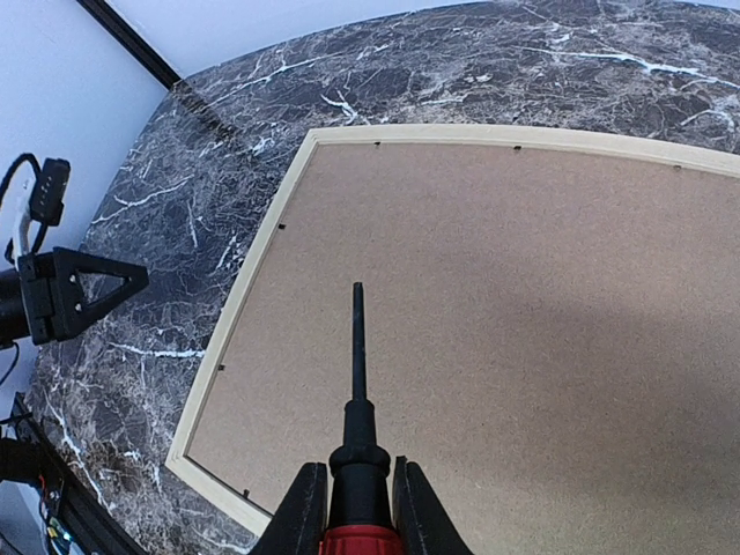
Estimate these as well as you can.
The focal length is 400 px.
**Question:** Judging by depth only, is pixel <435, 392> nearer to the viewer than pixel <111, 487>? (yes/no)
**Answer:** yes

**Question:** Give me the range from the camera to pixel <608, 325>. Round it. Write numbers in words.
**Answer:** twenty centimetres

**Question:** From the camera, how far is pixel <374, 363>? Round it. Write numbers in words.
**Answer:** twenty-five centimetres

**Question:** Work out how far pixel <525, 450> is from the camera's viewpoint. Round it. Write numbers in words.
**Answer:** nineteen centimetres

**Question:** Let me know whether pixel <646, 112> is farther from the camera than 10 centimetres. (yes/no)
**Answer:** yes

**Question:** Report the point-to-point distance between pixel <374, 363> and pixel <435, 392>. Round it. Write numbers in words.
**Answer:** five centimetres

